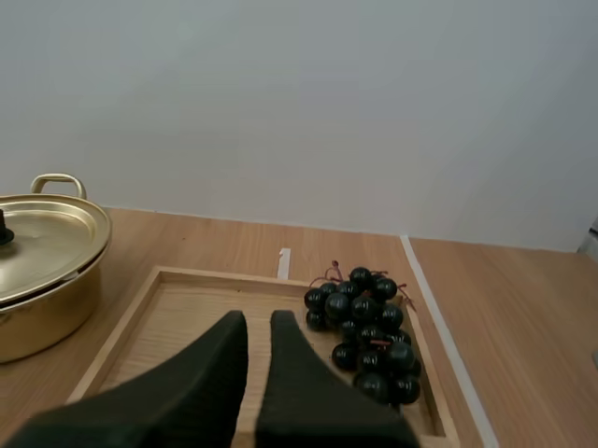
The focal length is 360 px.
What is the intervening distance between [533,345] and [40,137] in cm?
62.5

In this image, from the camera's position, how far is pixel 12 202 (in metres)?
0.345

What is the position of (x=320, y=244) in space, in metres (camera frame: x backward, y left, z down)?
(-0.480, -0.025, 0.022)

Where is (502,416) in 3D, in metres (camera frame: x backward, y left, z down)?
(-0.287, -0.161, 0.152)

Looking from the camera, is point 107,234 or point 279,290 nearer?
point 107,234

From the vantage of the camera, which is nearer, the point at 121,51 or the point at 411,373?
the point at 411,373

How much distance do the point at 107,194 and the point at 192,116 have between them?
0.171 m

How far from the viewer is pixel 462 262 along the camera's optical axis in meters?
0.476

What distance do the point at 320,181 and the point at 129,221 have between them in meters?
0.260

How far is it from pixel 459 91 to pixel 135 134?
40.0cm

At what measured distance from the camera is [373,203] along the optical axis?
497mm

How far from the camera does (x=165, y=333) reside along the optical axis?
0.314 meters

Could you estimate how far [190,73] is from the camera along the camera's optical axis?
42.0 centimetres

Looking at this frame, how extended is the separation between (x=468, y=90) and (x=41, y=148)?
0.544 meters

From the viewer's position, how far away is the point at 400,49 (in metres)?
0.403

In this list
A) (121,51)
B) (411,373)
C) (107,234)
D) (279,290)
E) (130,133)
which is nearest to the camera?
(411,373)

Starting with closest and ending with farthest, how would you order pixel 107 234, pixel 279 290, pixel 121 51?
pixel 107 234, pixel 279 290, pixel 121 51

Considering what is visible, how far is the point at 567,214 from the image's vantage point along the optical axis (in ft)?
1.635

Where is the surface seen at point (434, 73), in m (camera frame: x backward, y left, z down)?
(-0.414, -0.154, -0.178)

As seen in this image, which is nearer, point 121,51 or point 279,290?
point 279,290

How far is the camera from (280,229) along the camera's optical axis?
503mm

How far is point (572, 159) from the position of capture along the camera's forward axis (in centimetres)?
46.0

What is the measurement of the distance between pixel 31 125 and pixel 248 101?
11.09 inches
